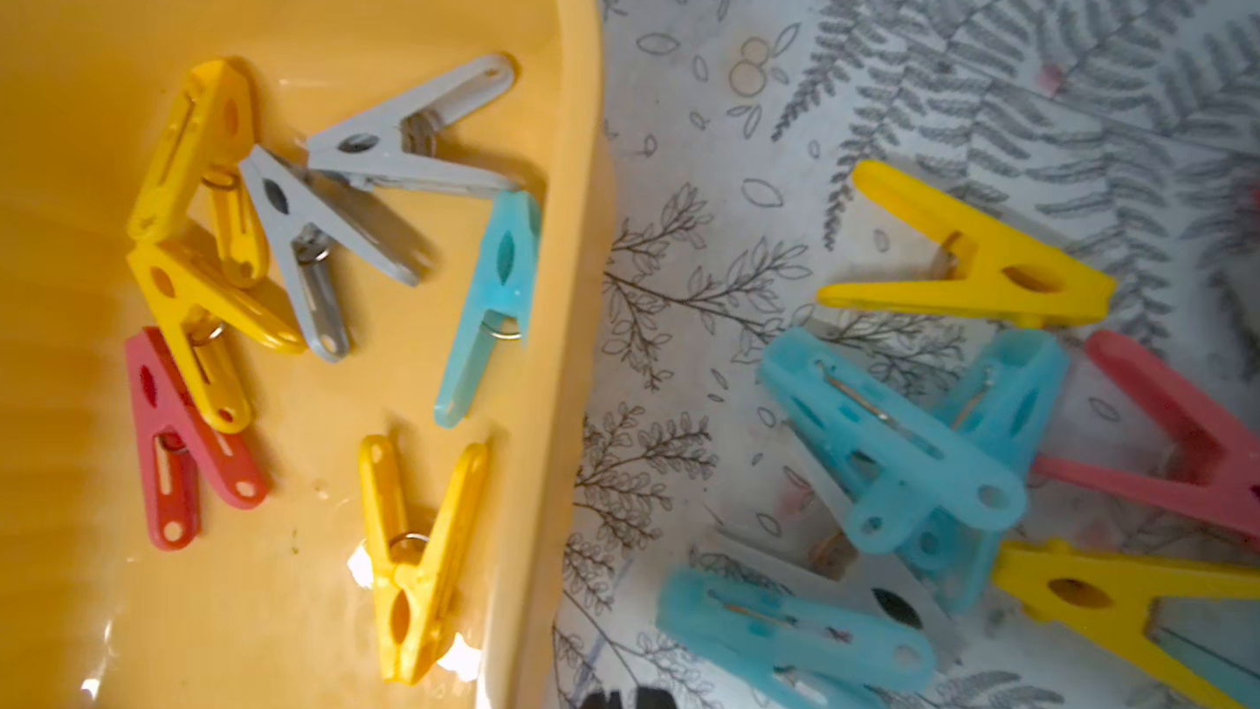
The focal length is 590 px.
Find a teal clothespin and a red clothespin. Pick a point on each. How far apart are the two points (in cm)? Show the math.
Teal clothespin: pixel (502, 285), depth ≈ 14.0 cm
Red clothespin: pixel (1235, 485), depth ≈ 11.1 cm
Difference in the image plane ≈ 15.0 cm
Depth difference = 14.0 - 11.1 = 2.9 cm
Distance = √(difference in the image plane² + depth difference²) = √(15.0² + 2.9²) = 15.3 cm
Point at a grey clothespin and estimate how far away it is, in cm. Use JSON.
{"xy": [374, 150], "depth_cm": 14.7}
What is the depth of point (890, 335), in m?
0.136
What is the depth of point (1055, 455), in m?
0.128
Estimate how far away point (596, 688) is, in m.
0.147
